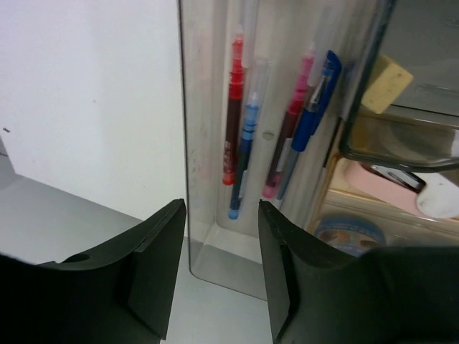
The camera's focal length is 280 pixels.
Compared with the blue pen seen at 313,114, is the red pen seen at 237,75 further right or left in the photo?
Left.
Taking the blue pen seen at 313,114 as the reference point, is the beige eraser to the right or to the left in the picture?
Right.
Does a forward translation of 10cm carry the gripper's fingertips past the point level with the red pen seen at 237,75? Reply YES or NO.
YES.
